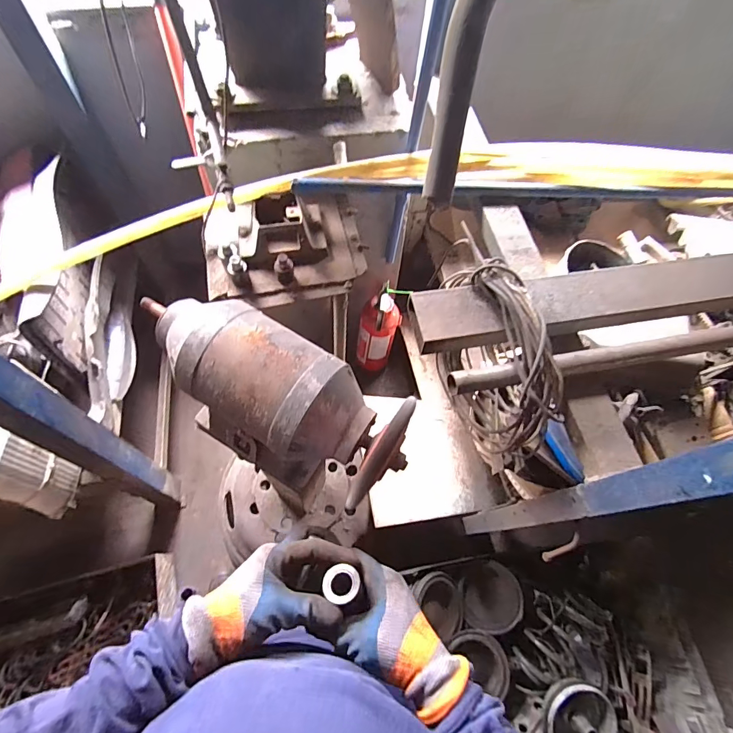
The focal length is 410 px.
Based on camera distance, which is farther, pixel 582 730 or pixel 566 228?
pixel 566 228

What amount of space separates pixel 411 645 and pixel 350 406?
0.23 m

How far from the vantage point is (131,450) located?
108.6 centimetres

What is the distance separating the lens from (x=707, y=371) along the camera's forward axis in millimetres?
1236

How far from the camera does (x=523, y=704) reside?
3.840 feet

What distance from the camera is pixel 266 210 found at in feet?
2.80

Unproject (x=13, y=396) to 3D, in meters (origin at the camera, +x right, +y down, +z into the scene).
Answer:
(-0.607, 0.051, 0.699)

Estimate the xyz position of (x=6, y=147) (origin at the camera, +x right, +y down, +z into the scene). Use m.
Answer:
(-1.237, -0.754, 1.396)

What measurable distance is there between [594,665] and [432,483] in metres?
0.66

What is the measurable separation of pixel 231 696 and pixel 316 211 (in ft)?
2.79

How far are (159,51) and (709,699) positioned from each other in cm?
238.9

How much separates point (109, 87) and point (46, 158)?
283 mm

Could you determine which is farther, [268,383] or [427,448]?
[427,448]

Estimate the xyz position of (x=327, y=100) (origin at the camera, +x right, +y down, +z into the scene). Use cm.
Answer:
(-8.8, -60.9, 92.9)

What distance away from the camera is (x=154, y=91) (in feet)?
3.88

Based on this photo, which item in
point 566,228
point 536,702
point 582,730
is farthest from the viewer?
point 566,228

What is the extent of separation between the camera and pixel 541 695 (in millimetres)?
1139

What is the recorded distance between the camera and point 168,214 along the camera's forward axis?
846 millimetres

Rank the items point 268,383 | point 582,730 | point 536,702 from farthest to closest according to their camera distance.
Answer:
point 536,702
point 582,730
point 268,383

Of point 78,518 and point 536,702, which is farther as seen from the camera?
point 78,518

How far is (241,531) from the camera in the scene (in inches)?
43.73

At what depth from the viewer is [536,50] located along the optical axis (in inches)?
55.11

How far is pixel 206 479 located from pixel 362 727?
50.65 inches
